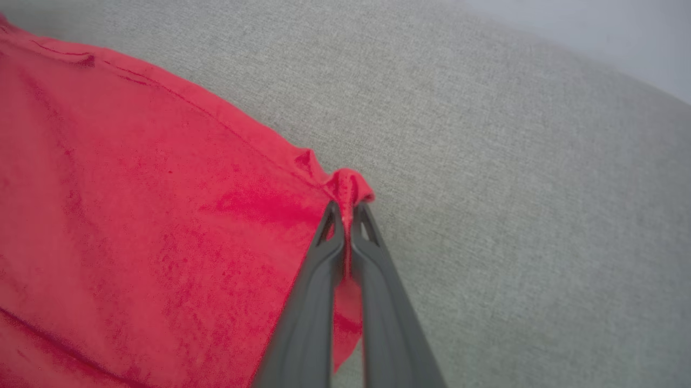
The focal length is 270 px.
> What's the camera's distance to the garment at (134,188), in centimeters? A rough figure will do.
16 centimeters
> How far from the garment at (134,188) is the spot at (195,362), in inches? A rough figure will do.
4 inches
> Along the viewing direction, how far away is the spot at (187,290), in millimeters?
141 millimeters
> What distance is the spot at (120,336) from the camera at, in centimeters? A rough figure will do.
13 centimeters
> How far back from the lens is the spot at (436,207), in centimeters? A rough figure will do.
16 centimeters
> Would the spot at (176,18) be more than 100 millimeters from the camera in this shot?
Yes
